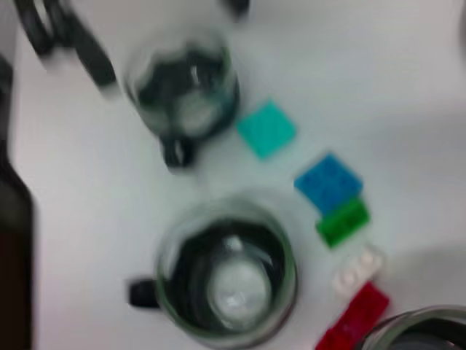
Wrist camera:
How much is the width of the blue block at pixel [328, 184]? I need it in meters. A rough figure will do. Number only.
0.03
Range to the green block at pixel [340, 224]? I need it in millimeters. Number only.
249
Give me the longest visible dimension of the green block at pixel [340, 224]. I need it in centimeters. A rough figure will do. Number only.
3
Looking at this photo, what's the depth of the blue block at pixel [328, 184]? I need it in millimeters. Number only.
268
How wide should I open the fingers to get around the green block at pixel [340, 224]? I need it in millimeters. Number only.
16
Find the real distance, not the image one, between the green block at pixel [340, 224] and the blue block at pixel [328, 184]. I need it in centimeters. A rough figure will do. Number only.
3
